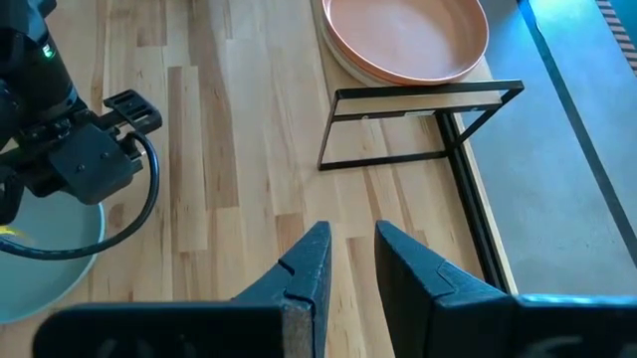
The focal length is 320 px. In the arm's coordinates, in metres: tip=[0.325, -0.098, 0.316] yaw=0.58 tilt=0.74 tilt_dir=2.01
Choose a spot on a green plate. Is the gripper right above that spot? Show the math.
Green plate: at (61, 224)
Spot straight below the gripper: (301, 287)
Gap right in the picture ≈ -0.298 m
Gap up in the picture ≈ 0.069 m
Picture right, in the arm's axes = (cos(yaw), sin(yaw)) = (cos(0.58), sin(0.58)) = (0.836, 0.548)
Picture up, in the arm's axes = (-sin(yaw), cos(yaw)) = (-0.548, 0.836)
Move = gap right * picture right + gap up * picture up = -0.298 * (0.836, 0.548) + 0.069 * (-0.548, 0.836) = (-0.287, -0.106) m
New position = tip + move = (0.325, -0.098) + (-0.287, -0.106) = (0.038, -0.204) m
Length of the move = sqrt((-0.287)^2 + (-0.106)^2) = 0.306 m
Lined up (within 0.02 m)? 0.306 >= 0.02, so no
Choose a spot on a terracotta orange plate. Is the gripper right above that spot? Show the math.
Terracotta orange plate: at (414, 40)
Spot straight below the gripper: (301, 287)
Gap right in the picture ≈ 0.115 m
Gap up in the picture ≈ 0.267 m
Picture right, in the arm's axes = (cos(yaw), sin(yaw)) = (cos(0.58), sin(0.58)) = (0.836, 0.548)
Picture up, in the arm's axes = (-sin(yaw), cos(yaw)) = (-0.548, 0.836)
Move = gap right * picture right + gap up * picture up = 0.115 * (0.836, 0.548) + 0.267 * (-0.548, 0.836) = (-0.050, 0.286) m
New position = tip + move = (0.325, -0.098) + (-0.050, 0.286) = (0.275, 0.188) m
Length of the move = sqrt((-0.050)^2 + 0.286^2) = 0.290 m
Lined up (within 0.02 m)? 0.290 >= 0.02, so no
